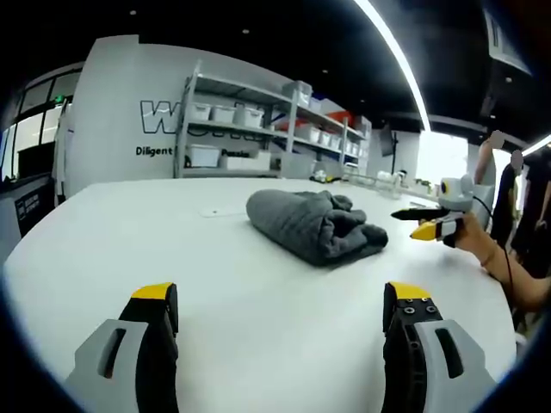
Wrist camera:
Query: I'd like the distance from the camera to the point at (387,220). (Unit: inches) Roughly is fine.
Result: 19 inches.
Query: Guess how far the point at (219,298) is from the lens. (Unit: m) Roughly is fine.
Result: 0.15 metres.
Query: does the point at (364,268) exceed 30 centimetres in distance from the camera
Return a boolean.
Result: False
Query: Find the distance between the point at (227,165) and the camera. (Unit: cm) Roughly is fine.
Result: 229 centimetres.
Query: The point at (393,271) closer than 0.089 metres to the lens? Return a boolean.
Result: False
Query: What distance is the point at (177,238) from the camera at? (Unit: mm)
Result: 244 millimetres.
